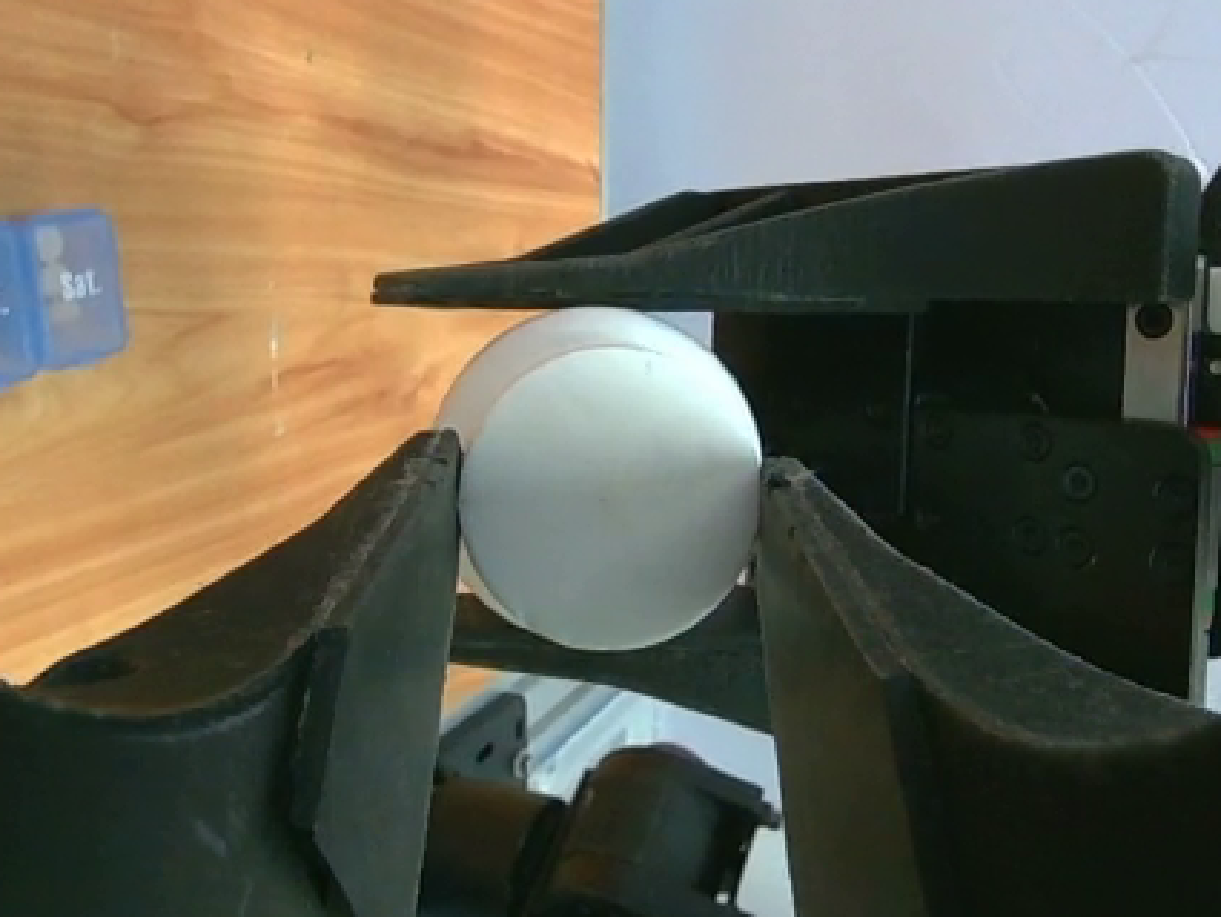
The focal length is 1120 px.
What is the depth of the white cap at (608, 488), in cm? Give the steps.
Physical size ≈ 4.5 cm
Endpoints: (582, 311), (631, 645)
Apparent size = √((631 − 582)² + (645 − 311)²) = 338 px
Distance from the camera = focal length × physical size ÷ apparent size = 1120 × 4.5 ÷ 338 = 14.9 cm
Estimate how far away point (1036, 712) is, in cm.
6.9
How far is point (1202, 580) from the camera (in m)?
0.162
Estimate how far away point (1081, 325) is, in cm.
17.8
